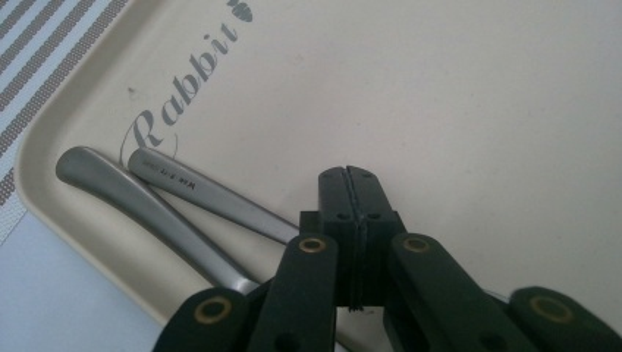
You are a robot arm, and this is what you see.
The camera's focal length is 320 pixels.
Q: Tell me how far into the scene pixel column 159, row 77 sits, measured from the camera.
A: About 15.2 centimetres.
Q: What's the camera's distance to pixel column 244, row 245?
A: About 11.7 centimetres.
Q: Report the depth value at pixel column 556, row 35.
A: About 11.8 centimetres.
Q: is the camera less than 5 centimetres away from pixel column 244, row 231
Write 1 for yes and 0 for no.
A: 0
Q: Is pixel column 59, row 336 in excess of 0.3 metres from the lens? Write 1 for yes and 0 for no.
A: 0
